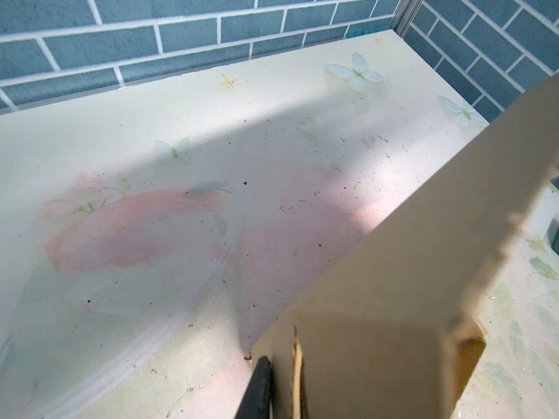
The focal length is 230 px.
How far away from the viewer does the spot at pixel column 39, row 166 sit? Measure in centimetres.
26.0 centimetres

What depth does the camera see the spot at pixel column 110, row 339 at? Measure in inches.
7.9 inches

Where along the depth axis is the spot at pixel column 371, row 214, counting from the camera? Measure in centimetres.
32.5 centimetres

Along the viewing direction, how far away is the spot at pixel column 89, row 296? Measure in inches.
8.4 inches

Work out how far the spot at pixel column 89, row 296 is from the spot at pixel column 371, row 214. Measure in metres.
0.328 metres

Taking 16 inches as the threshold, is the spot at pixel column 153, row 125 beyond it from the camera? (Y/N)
N

